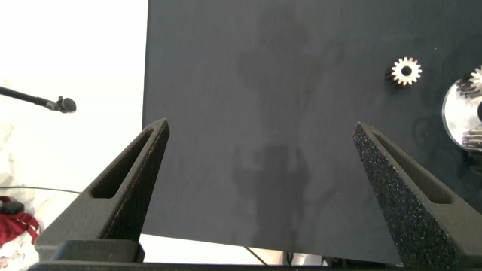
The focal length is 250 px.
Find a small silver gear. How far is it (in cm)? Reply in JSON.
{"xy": [407, 71], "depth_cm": 37.5}
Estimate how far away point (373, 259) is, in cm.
39.7
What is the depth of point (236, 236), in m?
0.430
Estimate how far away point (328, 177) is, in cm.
40.9
